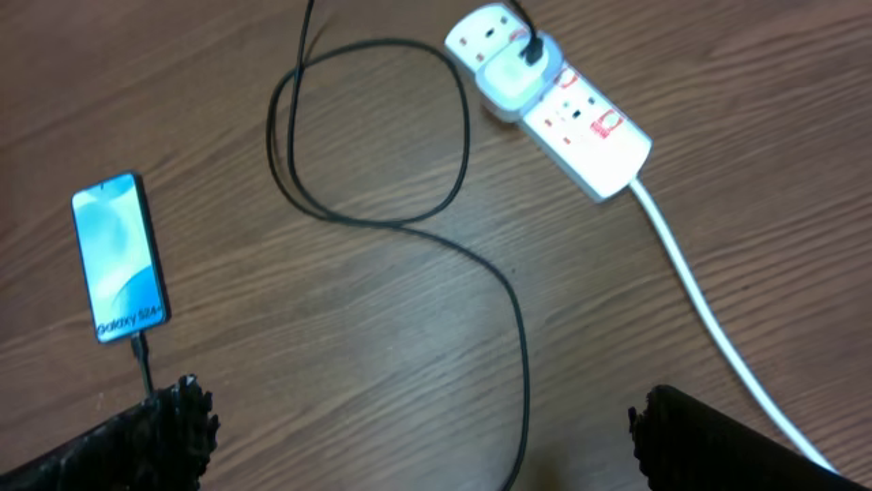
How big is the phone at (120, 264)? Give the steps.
Actual span ≈ 15.6 cm
Edges: (104, 181), (134, 331)
Apparent span = √((134 - 104)² + (331 - 181)²) = 153 px
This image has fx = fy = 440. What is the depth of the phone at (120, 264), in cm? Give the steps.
Distance = focal length × actual span / apparent span = 440 × 15.6 / 153 = 44.9 cm
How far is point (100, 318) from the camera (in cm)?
42.6
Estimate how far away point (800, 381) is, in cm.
34.9
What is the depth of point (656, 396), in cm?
9.2
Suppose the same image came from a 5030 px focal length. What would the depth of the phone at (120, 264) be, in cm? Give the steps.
Distance = focal length × actual span / apparent span = 5030 × 15.6 / 153 = 512.9 cm
